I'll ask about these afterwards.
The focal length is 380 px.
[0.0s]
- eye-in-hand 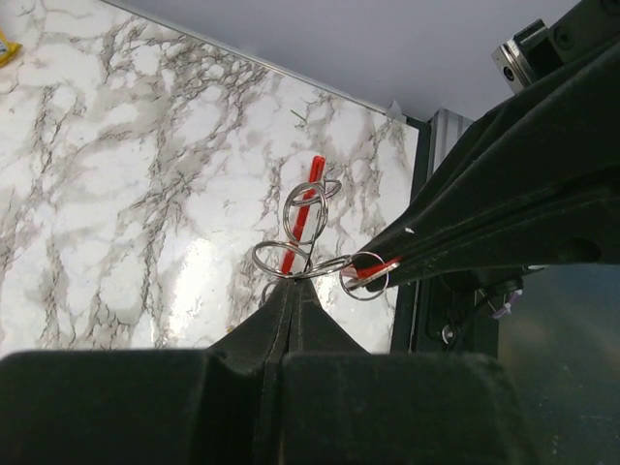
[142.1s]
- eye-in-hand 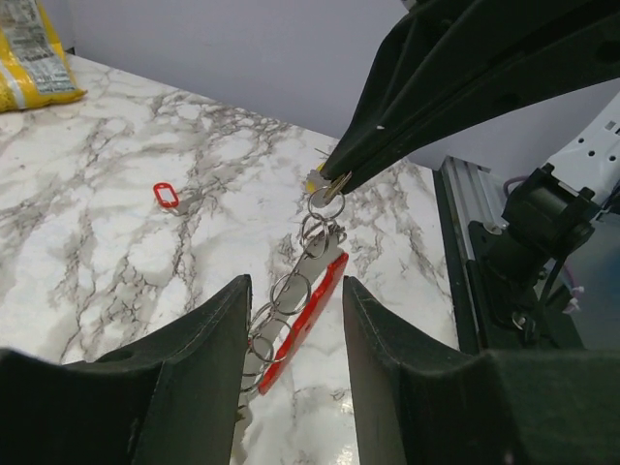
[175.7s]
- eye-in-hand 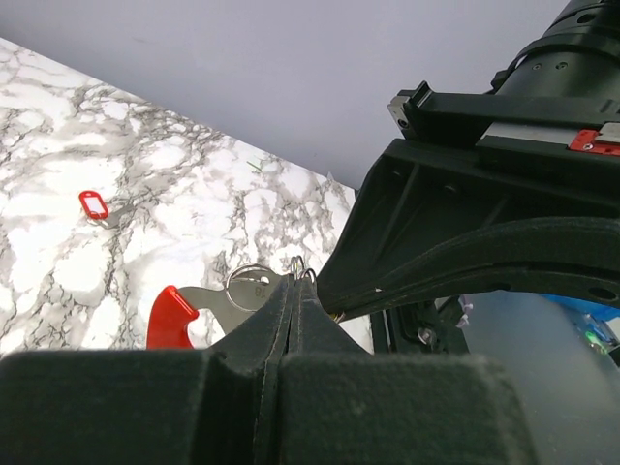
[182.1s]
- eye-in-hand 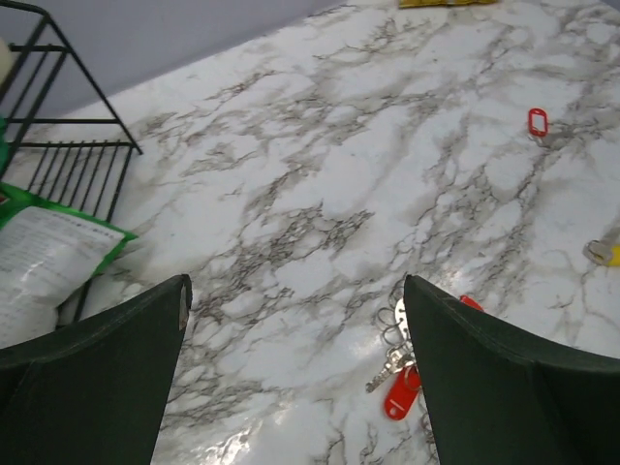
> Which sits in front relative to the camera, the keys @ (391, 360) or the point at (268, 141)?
keys @ (391, 360)
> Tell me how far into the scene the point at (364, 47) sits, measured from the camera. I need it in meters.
0.539
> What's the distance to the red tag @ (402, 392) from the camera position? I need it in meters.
0.323
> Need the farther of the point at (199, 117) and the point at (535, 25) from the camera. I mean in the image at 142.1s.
point at (199, 117)
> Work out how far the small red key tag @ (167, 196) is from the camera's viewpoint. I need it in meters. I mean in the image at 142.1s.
0.455
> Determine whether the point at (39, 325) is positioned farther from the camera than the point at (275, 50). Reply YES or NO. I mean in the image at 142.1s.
NO
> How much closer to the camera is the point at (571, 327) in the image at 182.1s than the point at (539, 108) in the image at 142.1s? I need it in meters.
0.300
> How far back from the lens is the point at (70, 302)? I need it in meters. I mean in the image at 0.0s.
0.405
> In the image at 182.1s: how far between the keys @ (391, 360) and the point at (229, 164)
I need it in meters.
0.276
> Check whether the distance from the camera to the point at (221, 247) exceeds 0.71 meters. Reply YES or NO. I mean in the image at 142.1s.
NO
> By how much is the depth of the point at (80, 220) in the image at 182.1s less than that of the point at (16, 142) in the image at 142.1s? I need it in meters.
0.140
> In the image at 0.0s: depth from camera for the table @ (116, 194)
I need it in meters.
0.461
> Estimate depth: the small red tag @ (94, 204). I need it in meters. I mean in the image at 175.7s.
0.432
